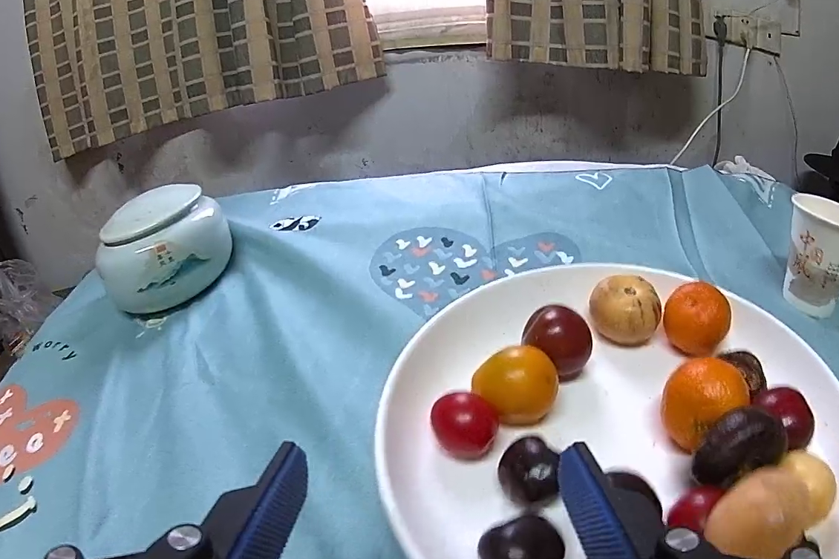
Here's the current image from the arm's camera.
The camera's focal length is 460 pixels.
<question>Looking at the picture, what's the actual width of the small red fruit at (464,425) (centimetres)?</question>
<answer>3.3 centimetres</answer>
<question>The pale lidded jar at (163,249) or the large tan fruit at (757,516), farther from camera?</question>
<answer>the pale lidded jar</answer>
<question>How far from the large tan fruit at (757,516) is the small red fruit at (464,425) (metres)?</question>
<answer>0.130 metres</answer>
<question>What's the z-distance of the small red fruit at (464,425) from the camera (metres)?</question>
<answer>0.202 metres</answer>
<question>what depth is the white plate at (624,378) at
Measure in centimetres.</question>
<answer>24.7 centimetres</answer>
